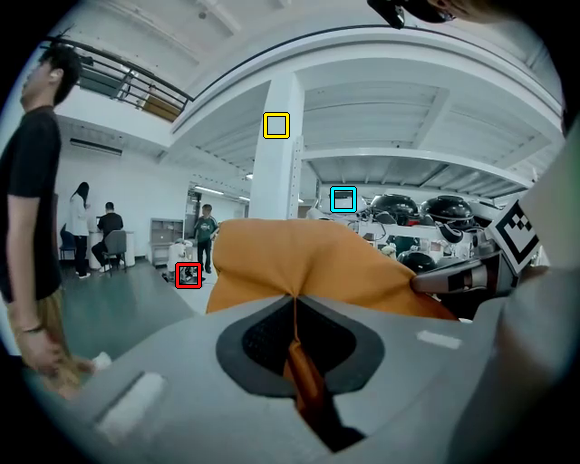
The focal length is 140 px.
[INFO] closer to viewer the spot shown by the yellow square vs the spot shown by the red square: The spot shown by the yellow square.
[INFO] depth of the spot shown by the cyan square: 0.8 metres.
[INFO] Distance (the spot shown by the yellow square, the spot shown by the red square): 3.1 metres.
